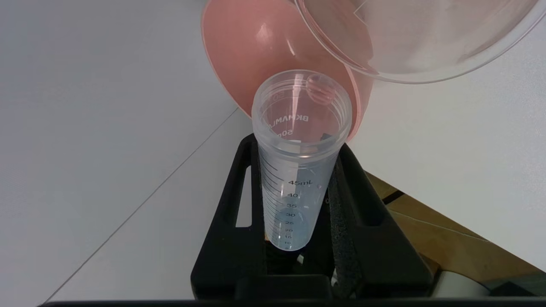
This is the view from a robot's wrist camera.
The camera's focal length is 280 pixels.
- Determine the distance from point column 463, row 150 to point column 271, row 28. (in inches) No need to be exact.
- Just about 8 in.
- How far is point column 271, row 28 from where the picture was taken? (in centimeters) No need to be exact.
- Around 25 cm.
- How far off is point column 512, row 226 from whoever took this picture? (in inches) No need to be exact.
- Looks like 11 in.
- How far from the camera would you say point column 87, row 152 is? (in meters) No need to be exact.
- 0.27 m.
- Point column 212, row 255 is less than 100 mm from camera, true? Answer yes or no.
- Yes.
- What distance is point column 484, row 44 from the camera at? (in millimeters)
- Somewhere near 85 mm.
